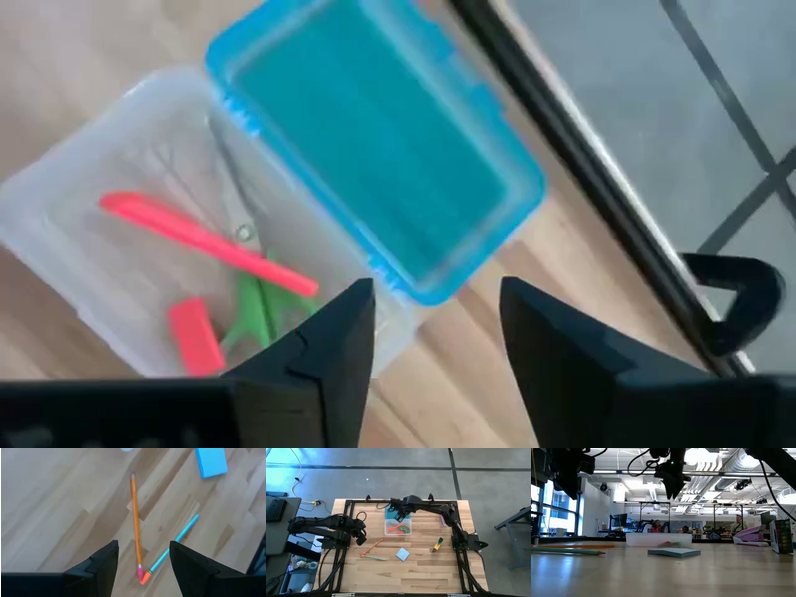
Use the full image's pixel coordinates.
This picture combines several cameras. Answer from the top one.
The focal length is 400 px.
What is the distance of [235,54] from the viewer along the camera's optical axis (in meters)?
0.258

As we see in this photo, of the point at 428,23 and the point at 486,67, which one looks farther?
the point at 486,67

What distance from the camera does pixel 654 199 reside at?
4.508ft

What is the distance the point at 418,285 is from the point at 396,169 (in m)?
0.086

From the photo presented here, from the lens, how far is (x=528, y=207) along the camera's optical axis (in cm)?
30.3

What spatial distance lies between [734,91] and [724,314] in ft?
5.148

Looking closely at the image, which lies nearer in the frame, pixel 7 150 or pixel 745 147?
pixel 7 150

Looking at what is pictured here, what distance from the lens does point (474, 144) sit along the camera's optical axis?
1.013 ft

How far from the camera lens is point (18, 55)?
237 mm

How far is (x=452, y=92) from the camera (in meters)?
0.298

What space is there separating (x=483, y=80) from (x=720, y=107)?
1608mm

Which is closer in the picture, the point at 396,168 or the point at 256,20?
the point at 256,20

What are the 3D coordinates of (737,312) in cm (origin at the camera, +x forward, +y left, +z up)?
(34.4, -28.7, -7.4)

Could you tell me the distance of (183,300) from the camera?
25.4cm

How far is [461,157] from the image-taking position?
0.308m

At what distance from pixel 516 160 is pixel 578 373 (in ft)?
0.823

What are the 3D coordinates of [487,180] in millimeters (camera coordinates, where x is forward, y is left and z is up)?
(312, -64, 35)
